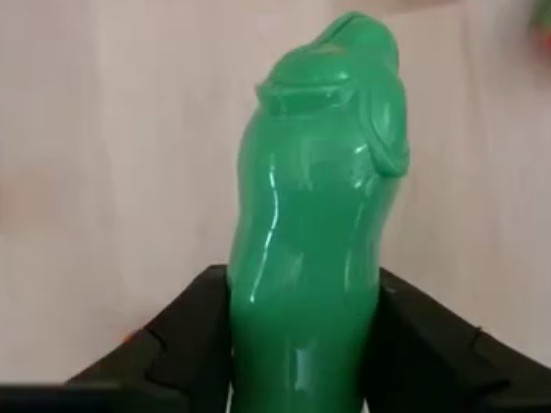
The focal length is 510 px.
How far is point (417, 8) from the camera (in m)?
0.187
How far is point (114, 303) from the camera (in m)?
0.197
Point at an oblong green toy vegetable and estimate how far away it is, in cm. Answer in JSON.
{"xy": [323, 155], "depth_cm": 7.4}
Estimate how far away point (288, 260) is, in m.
0.076
